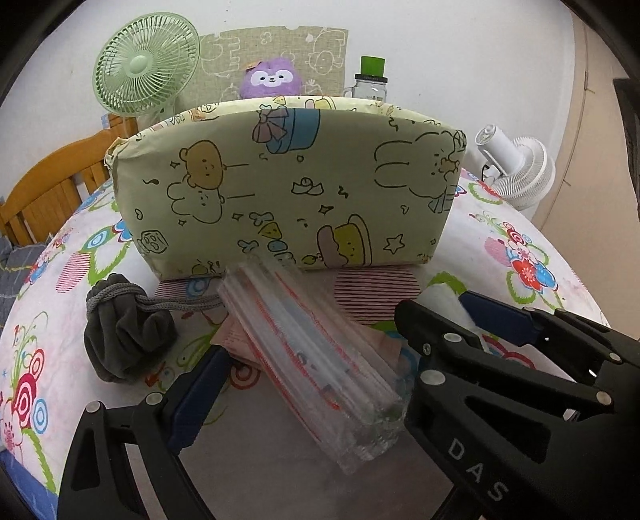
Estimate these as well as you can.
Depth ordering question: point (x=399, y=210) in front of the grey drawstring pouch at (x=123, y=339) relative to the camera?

No.

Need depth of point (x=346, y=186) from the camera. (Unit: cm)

About 11.7 cm.

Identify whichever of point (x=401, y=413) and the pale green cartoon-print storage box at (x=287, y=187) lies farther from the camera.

The pale green cartoon-print storage box at (x=287, y=187).

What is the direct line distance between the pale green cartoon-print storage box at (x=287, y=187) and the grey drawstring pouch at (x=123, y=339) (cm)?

About 11.3 cm.

